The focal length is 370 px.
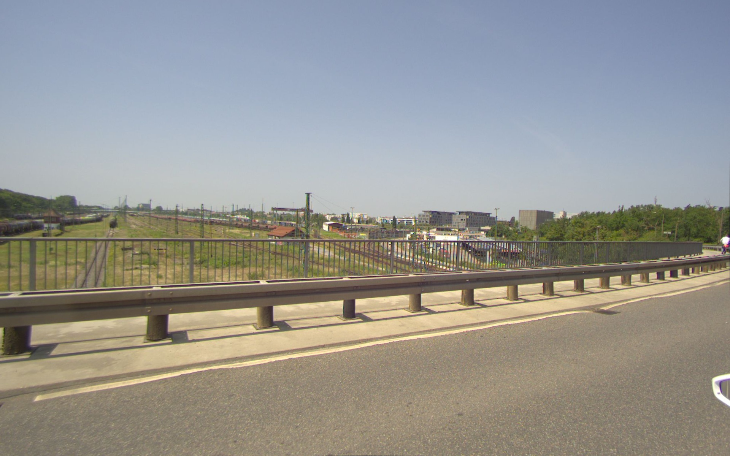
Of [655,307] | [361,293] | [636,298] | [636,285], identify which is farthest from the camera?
[636,285]

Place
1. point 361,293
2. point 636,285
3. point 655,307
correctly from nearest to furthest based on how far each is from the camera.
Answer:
1. point 361,293
2. point 655,307
3. point 636,285

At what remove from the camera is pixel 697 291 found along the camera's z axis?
10253 mm

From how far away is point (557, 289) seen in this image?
9.10 metres

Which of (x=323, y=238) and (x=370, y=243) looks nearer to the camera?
(x=323, y=238)

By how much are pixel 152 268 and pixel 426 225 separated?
151 ft

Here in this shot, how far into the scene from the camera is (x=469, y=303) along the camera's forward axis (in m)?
7.18

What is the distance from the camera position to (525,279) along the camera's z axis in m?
7.86

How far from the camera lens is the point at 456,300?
7.27 metres

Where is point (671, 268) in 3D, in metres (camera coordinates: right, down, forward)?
(11.80, 1.42, 14.56)

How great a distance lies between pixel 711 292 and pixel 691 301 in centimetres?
245

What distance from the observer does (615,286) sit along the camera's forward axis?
10.0 meters

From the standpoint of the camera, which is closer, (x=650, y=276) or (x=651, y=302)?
(x=651, y=302)

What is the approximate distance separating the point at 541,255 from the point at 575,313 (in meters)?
6.69

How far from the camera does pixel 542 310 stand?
7211 millimetres

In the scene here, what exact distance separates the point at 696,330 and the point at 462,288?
12.2 feet

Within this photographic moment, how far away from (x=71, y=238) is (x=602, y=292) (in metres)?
11.2

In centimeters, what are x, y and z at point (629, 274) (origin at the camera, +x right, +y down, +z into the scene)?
(875, 141, 1253)

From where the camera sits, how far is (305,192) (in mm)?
67196

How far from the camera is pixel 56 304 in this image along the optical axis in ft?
126

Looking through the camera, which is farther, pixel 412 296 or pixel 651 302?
pixel 651 302

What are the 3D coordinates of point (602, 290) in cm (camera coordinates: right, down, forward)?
(591, 144, 943)

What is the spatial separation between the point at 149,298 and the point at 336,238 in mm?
41148
